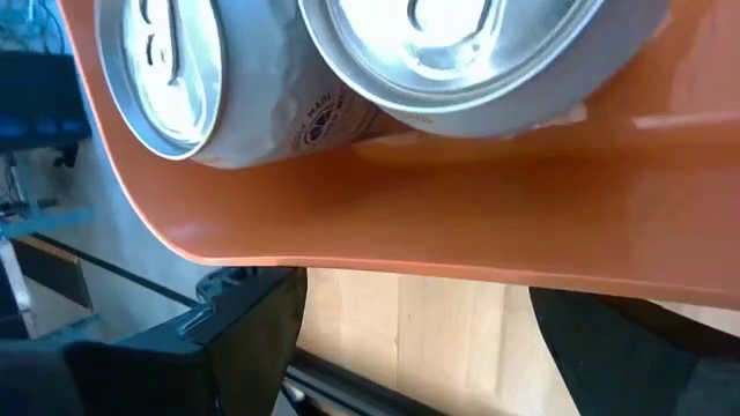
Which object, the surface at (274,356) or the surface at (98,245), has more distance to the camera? the surface at (98,245)
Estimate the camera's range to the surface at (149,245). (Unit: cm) about 210 centimetres
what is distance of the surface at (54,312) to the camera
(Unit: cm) about 295 centimetres
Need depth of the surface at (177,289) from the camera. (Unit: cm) about 206 centimetres
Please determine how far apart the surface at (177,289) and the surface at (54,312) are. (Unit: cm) about 174 centimetres
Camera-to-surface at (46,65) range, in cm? about 202 centimetres
